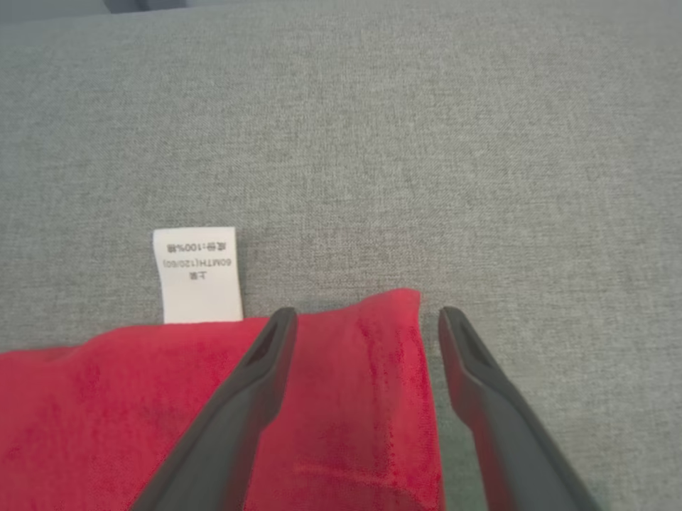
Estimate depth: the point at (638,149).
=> Looks like 5.4 inches.
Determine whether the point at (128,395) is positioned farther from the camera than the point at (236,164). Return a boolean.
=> False
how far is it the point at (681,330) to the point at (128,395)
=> approx 7.4 inches
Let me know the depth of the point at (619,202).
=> 5.1 inches, roughly.
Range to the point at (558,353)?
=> 4.5 inches.
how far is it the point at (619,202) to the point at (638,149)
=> Straight line: 1.1 inches.
